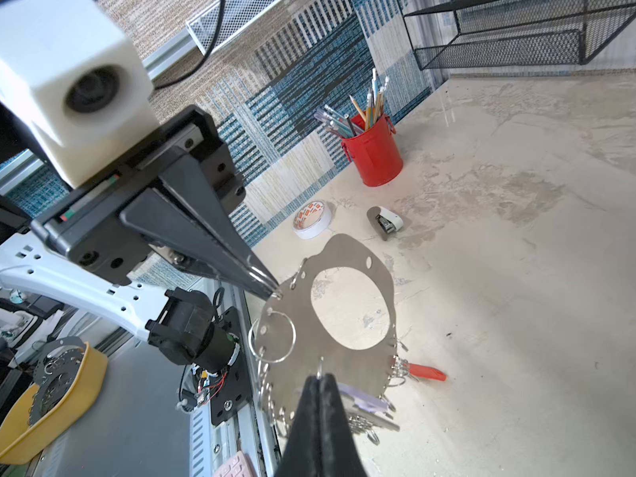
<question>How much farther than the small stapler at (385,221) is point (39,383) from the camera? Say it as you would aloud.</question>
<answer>Twenty centimetres.</answer>
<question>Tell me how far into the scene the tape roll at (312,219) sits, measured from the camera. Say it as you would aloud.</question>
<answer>Fifty-seven centimetres.</answer>
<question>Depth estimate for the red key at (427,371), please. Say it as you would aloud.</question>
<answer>Thirty centimetres.</answer>
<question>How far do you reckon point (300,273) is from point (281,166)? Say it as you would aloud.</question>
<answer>Fifty-nine centimetres.</answer>
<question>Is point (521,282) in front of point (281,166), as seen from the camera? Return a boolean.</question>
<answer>True</answer>
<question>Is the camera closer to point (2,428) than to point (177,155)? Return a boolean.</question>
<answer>False</answer>
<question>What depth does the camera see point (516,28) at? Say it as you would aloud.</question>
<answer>Fifty-one centimetres.</answer>
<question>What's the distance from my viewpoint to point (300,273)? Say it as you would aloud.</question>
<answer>Fifteen centimetres.</answer>
